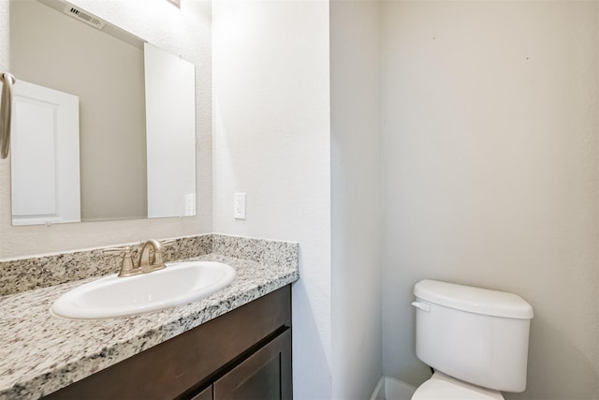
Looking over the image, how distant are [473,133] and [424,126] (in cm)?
22

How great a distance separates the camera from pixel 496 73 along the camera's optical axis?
3.85 feet

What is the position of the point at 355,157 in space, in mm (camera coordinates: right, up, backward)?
(250, 189, -1151)

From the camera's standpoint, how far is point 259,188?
44.8 inches

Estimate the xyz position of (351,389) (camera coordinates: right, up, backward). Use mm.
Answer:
(225, -818, -1111)

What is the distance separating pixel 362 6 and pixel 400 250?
125 centimetres

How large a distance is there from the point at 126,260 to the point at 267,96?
841mm

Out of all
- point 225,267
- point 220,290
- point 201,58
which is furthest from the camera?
point 201,58

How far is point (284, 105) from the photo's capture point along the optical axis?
3.49ft

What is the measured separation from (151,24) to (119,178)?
2.19ft

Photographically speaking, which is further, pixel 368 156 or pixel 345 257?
pixel 368 156

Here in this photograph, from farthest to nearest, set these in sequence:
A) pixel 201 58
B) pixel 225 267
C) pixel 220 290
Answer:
1. pixel 201 58
2. pixel 225 267
3. pixel 220 290

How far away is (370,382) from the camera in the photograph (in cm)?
131

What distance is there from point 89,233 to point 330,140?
0.93m

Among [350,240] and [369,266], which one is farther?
[369,266]

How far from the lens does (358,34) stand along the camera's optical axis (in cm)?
119

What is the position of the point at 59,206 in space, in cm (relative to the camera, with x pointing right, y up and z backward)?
(-80, -2, -86)

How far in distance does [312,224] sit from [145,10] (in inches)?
44.2

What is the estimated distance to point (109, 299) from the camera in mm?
803

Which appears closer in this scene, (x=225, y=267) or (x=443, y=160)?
(x=225, y=267)

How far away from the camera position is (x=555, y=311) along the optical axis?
1.09 metres

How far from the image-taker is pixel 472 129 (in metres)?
1.23

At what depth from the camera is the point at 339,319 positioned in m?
1.00
